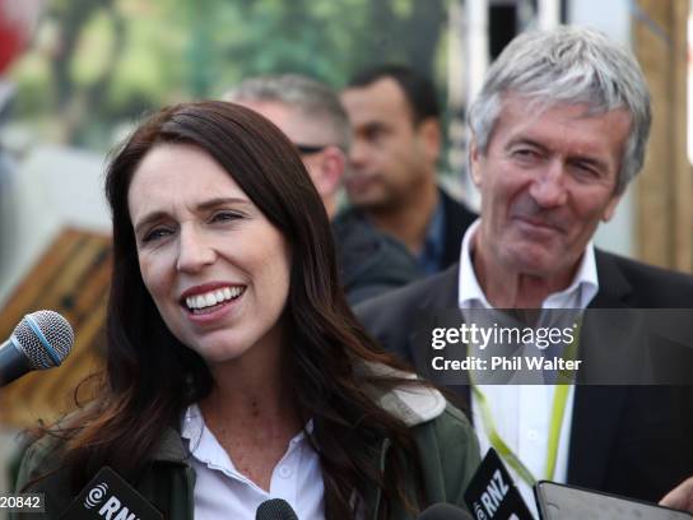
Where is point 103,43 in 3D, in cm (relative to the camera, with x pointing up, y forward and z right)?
(89, 1030, -100)

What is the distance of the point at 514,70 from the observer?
6.14m

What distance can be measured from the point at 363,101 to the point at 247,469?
5.74 metres

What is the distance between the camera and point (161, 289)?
484 cm

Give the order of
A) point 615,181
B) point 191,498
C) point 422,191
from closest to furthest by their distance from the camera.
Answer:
point 191,498, point 615,181, point 422,191

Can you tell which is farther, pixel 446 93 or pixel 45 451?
pixel 446 93

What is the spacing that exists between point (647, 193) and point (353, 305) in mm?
1788

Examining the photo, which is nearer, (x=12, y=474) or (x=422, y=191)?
(x=12, y=474)

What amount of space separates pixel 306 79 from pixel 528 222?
293cm

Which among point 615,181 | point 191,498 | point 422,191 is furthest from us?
point 422,191

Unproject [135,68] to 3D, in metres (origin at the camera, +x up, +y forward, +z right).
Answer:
(0.79, 10.35, -0.87)

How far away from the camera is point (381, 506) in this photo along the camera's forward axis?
4945 millimetres

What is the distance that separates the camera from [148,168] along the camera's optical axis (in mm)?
4953

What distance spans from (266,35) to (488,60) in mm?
939

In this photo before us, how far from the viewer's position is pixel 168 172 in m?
4.89

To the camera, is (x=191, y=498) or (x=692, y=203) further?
(x=692, y=203)

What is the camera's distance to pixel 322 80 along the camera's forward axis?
10.5 m

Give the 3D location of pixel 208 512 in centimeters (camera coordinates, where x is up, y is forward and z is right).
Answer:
(-49, 482, -27)

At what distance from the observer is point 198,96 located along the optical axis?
10.5 metres

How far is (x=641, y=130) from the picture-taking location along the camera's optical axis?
20.1 ft

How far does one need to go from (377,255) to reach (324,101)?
850 millimetres

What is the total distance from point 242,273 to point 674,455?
3.81 ft

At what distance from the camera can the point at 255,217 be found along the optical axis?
494 cm
